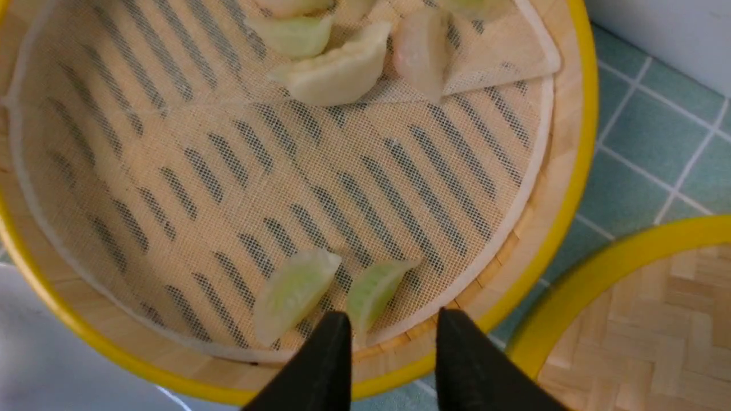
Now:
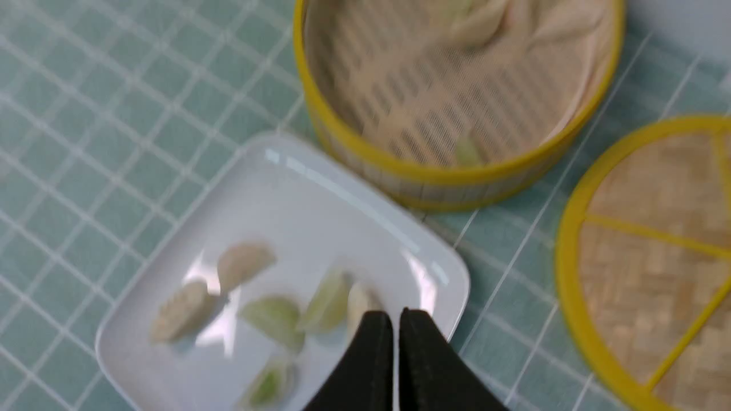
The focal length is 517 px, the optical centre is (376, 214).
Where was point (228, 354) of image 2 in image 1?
out of view
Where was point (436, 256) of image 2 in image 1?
out of view
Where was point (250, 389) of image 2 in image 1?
out of view
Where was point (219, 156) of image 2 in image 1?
out of view
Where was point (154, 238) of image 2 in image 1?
out of view
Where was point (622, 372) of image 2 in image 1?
out of view
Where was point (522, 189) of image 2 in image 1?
hidden
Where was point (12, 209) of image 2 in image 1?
out of view
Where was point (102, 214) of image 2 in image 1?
out of view
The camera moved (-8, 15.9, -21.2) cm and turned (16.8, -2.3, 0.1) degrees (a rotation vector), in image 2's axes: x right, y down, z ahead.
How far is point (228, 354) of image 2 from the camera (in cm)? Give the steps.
In image 1: out of view, so can't triangulate
Depth ≈ 42.2 cm
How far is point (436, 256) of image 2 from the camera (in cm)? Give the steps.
In image 1: out of view, so can't triangulate
Depth ≈ 42.3 cm
